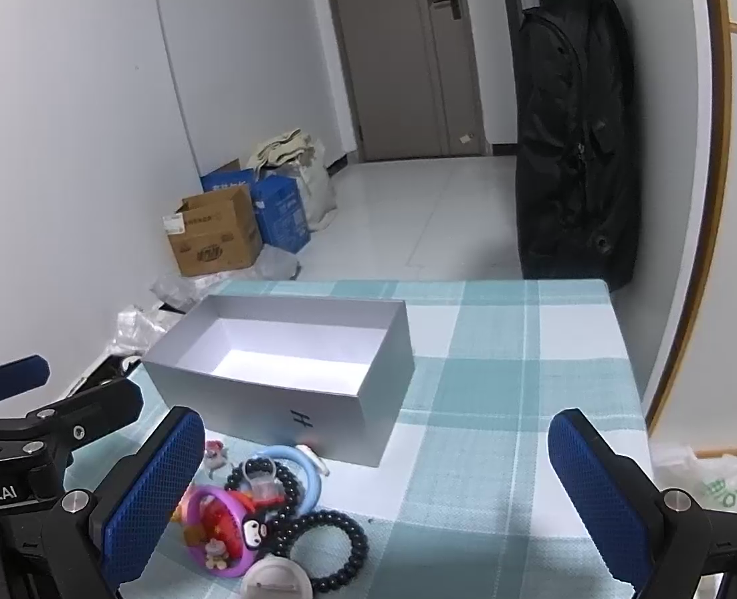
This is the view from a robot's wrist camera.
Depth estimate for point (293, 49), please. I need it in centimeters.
192.8 centimetres.

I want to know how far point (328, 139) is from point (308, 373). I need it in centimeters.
235.4 centimetres.

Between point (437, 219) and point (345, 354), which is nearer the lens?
Point (345, 354).

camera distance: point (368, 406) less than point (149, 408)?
Yes.

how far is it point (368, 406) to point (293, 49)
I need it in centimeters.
225.2 centimetres.

